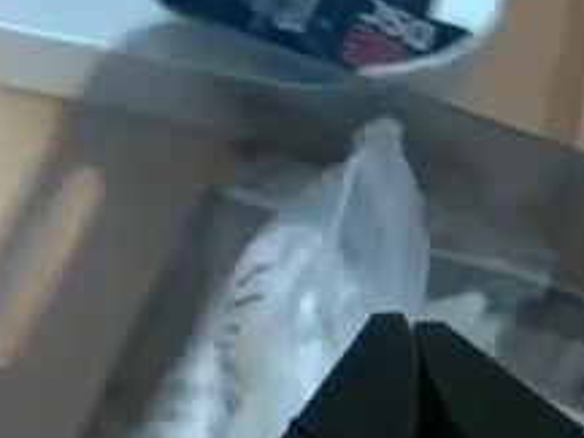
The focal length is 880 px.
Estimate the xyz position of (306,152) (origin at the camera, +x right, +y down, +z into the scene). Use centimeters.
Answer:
(0.5, -2.1, 28.0)

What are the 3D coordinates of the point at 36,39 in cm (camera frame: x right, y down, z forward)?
(-7.3, -5.2, 25.3)

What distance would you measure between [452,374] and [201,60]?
166 mm

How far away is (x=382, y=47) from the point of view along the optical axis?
0.286 meters

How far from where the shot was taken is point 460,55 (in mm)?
211

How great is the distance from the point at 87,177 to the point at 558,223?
0.156m

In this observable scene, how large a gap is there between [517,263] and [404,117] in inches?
2.78

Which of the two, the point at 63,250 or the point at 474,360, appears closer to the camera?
the point at 474,360

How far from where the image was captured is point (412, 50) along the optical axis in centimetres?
28.6

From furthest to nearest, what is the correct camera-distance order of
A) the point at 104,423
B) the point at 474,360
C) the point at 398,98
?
the point at 104,423 → the point at 398,98 → the point at 474,360

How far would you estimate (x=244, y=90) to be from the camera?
0.799 ft

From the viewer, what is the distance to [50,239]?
0.969 feet

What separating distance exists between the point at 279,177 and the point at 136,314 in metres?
0.064

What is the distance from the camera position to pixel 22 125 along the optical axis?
311mm

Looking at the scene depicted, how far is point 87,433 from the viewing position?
0.272 meters

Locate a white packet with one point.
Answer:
[282, 317]

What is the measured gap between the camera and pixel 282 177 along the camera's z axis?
29.2 centimetres

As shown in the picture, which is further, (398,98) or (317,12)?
(317,12)
